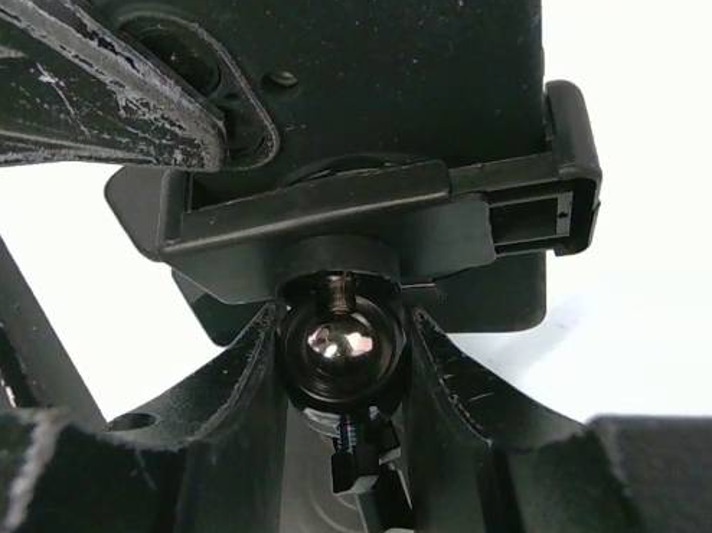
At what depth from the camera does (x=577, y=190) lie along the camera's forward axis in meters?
0.119

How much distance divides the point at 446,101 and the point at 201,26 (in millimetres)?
46

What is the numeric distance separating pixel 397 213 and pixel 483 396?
1.90 inches

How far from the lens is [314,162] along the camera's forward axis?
12.1 centimetres

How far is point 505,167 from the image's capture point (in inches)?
4.64

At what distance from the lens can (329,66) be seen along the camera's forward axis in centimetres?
10.0

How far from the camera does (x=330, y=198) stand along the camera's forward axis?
0.121 m

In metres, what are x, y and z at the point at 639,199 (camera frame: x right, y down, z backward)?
(0.157, -0.037, -0.311)

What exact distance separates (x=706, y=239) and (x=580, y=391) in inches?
4.18

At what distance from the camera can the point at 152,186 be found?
36.6 centimetres

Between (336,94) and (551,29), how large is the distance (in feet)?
1.000

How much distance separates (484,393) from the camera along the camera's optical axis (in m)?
0.086

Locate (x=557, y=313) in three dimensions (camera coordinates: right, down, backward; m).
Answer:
(0.107, 0.025, -0.301)

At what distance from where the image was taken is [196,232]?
12.7 centimetres

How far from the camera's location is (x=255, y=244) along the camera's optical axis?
12.7 centimetres

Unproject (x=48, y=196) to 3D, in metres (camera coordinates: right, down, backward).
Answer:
(-0.218, -0.050, -0.393)

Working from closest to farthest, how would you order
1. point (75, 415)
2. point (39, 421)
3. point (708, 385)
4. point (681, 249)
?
point (39, 421), point (708, 385), point (681, 249), point (75, 415)

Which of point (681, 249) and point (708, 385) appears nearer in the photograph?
point (708, 385)

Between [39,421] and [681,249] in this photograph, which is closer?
[39,421]

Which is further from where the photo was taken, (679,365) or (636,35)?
(636,35)

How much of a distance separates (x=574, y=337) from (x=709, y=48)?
0.196 m

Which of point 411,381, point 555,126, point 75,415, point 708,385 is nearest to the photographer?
point 411,381

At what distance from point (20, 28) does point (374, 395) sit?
0.300ft
